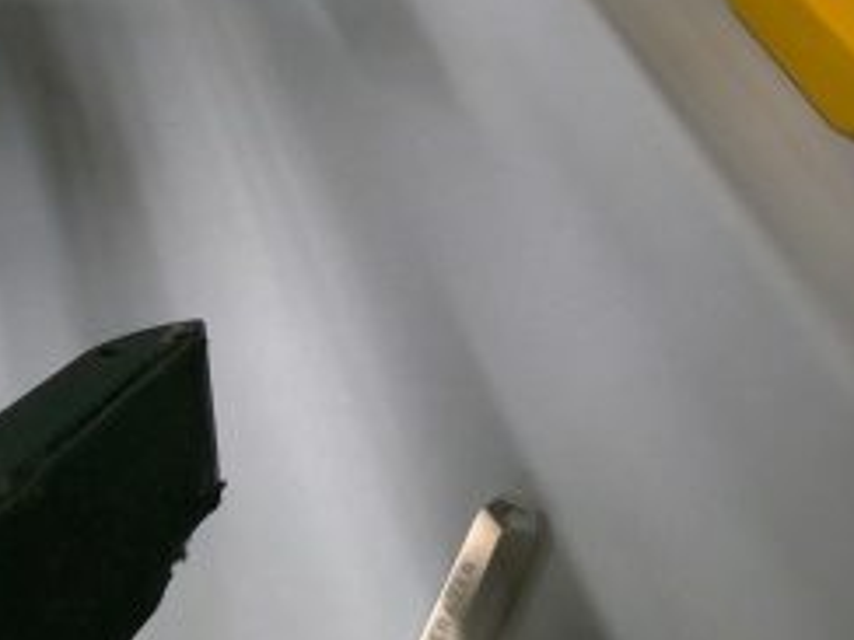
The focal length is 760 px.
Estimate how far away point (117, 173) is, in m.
0.198
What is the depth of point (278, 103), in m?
0.204
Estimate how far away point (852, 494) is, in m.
0.146
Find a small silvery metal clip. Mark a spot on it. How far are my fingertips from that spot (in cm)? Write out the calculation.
Where the fingertips would meet: at (566, 334), depth ~ 11.2 cm
Small silvery metal clip: at (495, 561), depth ~ 14.2 cm
Ahead = object depth - fingertip depth = 14.2 - 11.2 = 3.0 cm
Right of the fingertips ~ -1.1 cm
Down from the fingertips ~ 4.4 cm
Distance = sqrt(ahead**2 + right**2 + down**2) = sqrt(3.0**2 + (-1.1)**2 + 4.4**2) = 5.4 cm
